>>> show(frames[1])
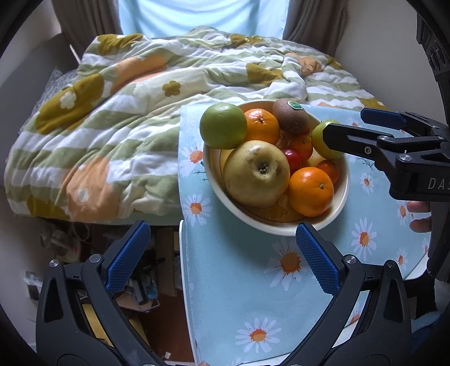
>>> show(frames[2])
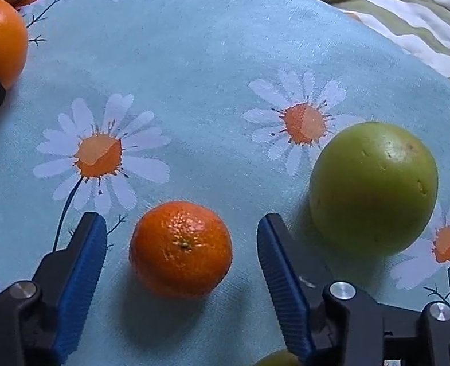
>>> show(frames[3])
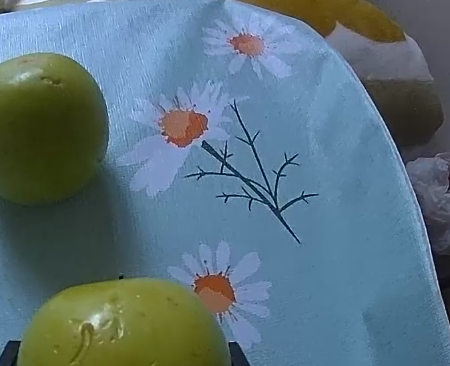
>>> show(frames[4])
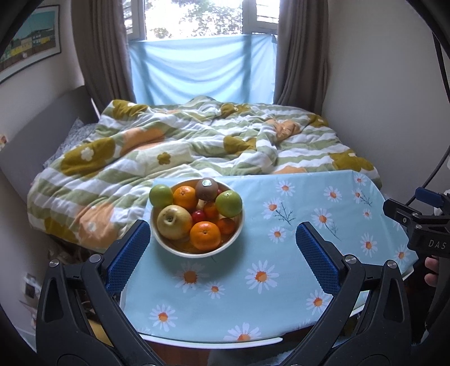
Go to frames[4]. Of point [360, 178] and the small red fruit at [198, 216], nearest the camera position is the small red fruit at [198, 216].
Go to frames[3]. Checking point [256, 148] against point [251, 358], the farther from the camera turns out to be point [256, 148].
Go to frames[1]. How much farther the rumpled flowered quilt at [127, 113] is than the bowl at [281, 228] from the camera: 34 centimetres.
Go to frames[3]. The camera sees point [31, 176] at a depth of 12 centimetres.
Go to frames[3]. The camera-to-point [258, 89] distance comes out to 20 centimetres.
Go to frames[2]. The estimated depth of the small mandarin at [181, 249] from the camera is 11 centimetres.
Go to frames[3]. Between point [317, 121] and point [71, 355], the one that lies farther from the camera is point [317, 121].
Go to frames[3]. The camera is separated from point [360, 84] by 19 centimetres.
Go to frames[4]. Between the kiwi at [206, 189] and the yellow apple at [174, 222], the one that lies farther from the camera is the kiwi.
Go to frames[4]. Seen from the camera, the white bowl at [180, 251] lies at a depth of 30 centimetres.
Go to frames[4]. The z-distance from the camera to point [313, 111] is 138 centimetres.
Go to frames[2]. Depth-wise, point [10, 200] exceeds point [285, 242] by 4 centimetres.
